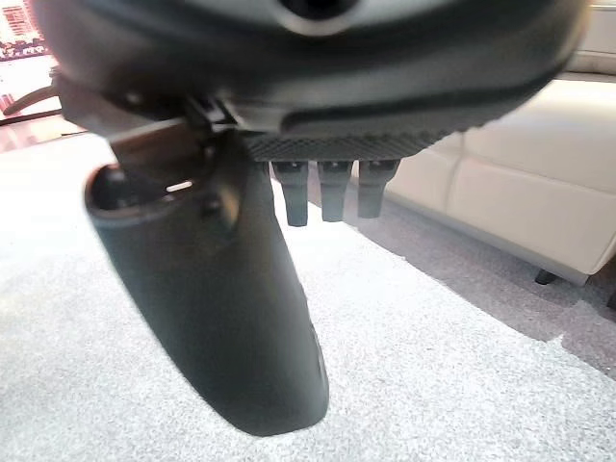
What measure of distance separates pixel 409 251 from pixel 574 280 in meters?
0.296

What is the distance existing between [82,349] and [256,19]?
2.364ft

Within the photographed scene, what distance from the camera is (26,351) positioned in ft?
1.887

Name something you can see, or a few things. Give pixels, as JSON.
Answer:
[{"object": "pale sofa", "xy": [520, 164]}]

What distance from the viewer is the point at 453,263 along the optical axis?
2.137 ft

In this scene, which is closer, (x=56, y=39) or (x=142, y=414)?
(x=56, y=39)

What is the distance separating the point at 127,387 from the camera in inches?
18.99

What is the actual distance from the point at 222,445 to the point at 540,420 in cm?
41.4

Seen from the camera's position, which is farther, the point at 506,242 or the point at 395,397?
the point at 506,242

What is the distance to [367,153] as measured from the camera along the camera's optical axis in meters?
0.070

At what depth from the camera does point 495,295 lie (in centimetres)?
55.8

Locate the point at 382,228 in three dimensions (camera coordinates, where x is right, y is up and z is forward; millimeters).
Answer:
(204, 35, 808)

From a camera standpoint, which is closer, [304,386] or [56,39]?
[56,39]

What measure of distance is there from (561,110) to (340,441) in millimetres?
561

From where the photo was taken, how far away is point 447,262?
0.657 metres

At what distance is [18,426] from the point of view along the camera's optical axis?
0.445 metres

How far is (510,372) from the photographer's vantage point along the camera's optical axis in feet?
1.407

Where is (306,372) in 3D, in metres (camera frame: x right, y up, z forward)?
(-0.001, -0.034, 0.075)
